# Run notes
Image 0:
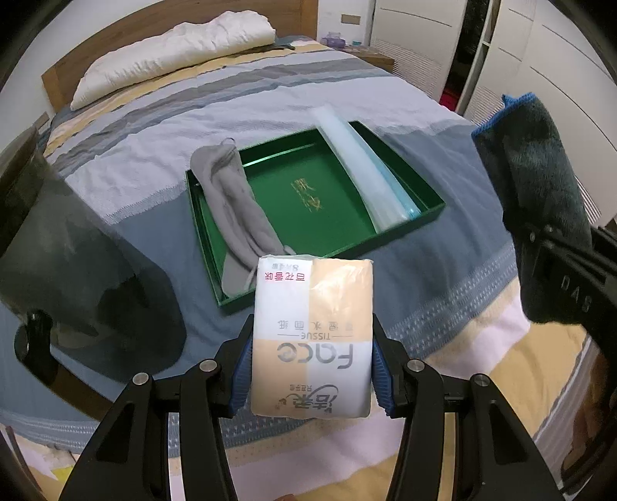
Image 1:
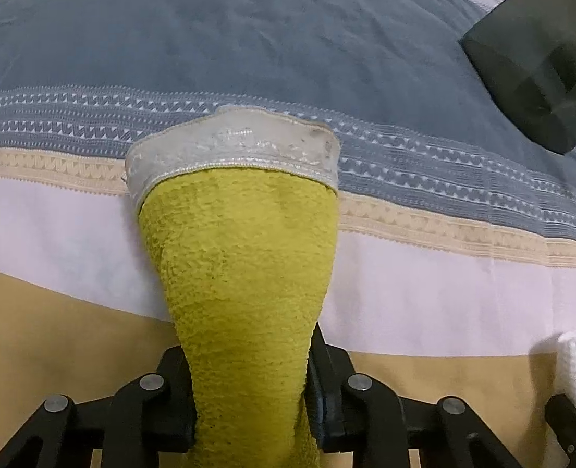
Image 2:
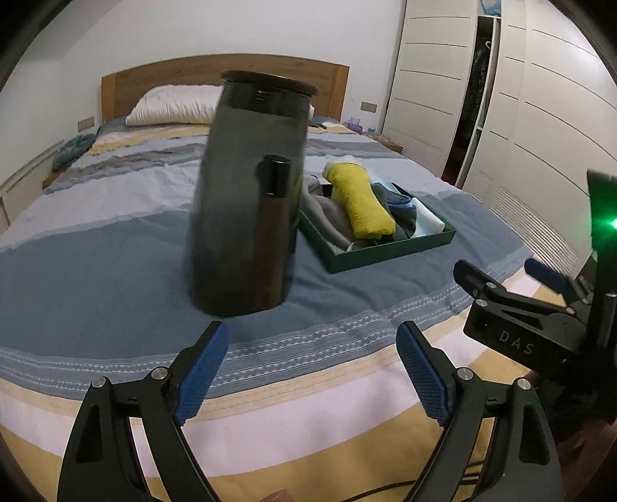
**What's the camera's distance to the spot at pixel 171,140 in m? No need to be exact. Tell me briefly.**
0.84 m.

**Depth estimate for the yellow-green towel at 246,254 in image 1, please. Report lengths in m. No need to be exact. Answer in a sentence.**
The yellow-green towel at 246,254 in image 1 sits about 0.09 m away.

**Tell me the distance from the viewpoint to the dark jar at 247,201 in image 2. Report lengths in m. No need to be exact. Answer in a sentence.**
Its depth is about 0.18 m.

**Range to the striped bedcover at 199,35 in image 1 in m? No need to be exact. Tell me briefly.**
Roughly 0.19 m.

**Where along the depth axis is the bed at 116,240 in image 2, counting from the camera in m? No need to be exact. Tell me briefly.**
Around 0.31 m.

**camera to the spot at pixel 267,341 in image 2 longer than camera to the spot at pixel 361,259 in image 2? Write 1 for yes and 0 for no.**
0

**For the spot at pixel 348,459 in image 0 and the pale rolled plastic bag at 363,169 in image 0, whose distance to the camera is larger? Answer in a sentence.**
I think the pale rolled plastic bag at 363,169 in image 0.

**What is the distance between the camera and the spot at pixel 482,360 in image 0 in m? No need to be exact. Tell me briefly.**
About 0.21 m from the camera.

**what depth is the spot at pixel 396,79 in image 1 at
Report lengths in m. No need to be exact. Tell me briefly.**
Depth: 0.19 m.

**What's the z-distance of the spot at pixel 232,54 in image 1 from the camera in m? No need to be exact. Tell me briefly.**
Roughly 0.18 m.

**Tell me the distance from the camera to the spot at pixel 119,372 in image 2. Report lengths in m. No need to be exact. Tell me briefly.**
About 0.17 m from the camera.

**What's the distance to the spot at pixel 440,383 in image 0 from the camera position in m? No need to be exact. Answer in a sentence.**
The depth is 0.06 m.

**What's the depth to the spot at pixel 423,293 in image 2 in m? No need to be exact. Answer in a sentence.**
The spot at pixel 423,293 in image 2 sits about 0.32 m away.

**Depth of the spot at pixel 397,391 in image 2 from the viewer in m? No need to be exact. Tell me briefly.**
Roughly 0.21 m.

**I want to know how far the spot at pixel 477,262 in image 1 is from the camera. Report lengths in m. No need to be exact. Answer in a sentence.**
It's about 0.14 m away.

